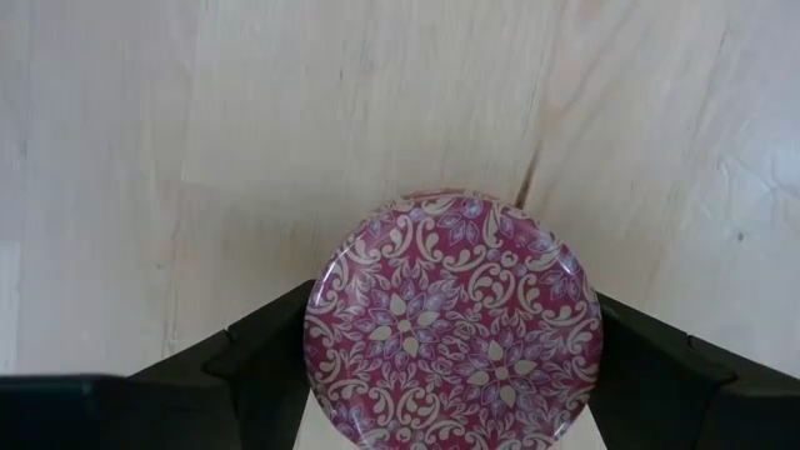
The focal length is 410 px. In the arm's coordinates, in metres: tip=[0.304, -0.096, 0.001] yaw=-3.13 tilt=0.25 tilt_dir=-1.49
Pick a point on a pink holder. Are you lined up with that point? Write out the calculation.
Pink holder: pixel (453, 318)
Spot straight below the gripper: (441, 300)
Error right in the picture ≈ 0.000 m
Error up in the picture ≈ 0.004 m
Picture right, in the arm's axes = (cos(yaw), sin(yaw)) = (cos(-3.13), sin(-3.13)) = (-1.000, -0.012)
Picture up, in the arm's axes = (-sin(yaw), cos(yaw)) = (0.012, -1.000)
Move = error right × picture right + error up × picture up = 0.000 × (-1.000, -0.012) + 0.004 × (0.012, -1.000) = (0.000, -0.004) m
Goal = tip + move = (0.304, -0.096) + (0.000, -0.004) = (0.304, -0.100) m
Length of the move = √(0.000² + (-0.004)²) = 0.004 m
Lined up (within 0.02 m)? 0.004 < 0.02, so yes
